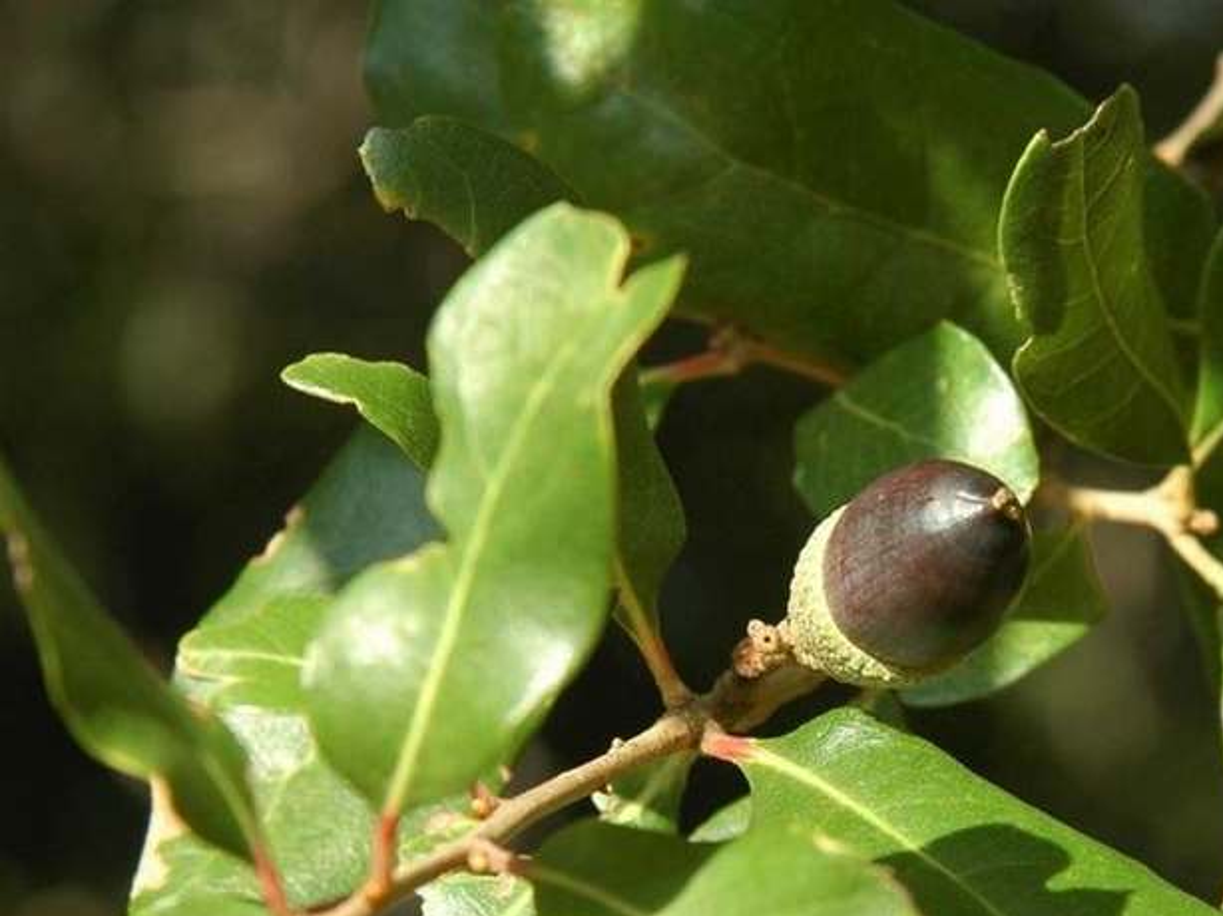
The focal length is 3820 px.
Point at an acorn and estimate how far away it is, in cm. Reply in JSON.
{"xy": [909, 574], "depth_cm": 23.7}
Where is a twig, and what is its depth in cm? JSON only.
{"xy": [554, 797], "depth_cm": 24.0}
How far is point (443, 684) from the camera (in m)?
0.217
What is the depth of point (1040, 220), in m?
0.253
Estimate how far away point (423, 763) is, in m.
0.219
